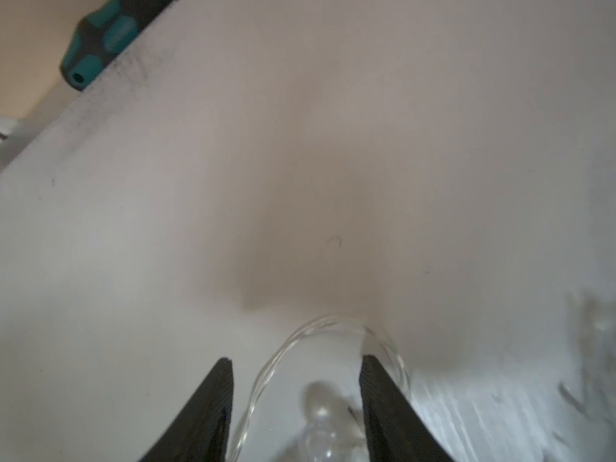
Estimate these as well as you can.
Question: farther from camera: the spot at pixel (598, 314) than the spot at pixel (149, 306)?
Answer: no

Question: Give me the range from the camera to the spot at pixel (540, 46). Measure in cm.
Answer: roughly 8.7 cm

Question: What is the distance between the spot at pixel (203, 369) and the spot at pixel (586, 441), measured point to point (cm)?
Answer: roughly 14.7 cm

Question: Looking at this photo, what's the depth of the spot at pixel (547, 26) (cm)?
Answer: roughly 8.7 cm

